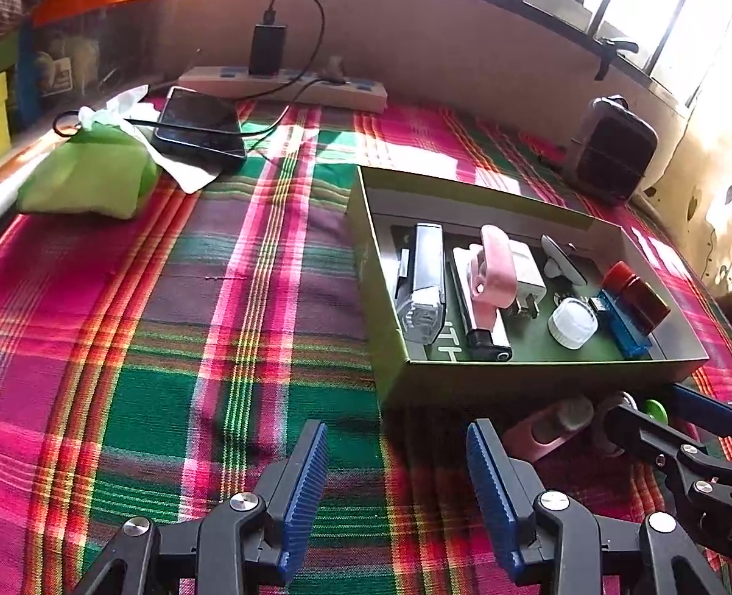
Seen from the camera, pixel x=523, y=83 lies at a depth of 497 millimeters.
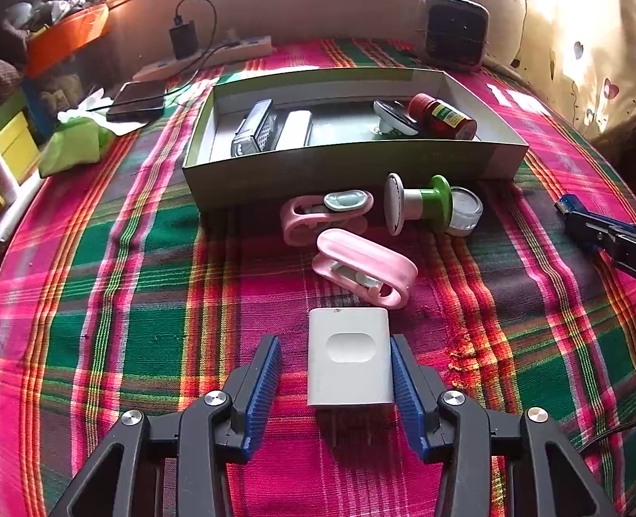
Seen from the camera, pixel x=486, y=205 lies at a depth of 177 millimeters.
